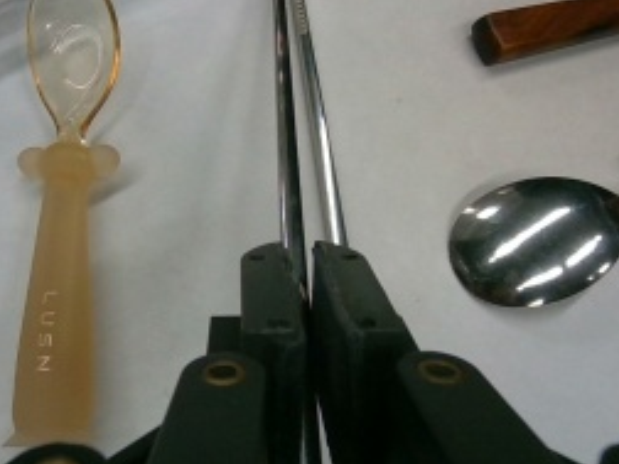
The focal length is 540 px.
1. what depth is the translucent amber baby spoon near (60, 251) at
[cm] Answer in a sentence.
Relative to the camera, the translucent amber baby spoon near (60, 251) sits at a depth of 12.9 centimeters.
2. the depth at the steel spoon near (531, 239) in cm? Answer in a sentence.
From the viewpoint of this photo, the steel spoon near (531, 239) is 16.2 centimeters away.
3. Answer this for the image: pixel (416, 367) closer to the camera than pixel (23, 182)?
Yes
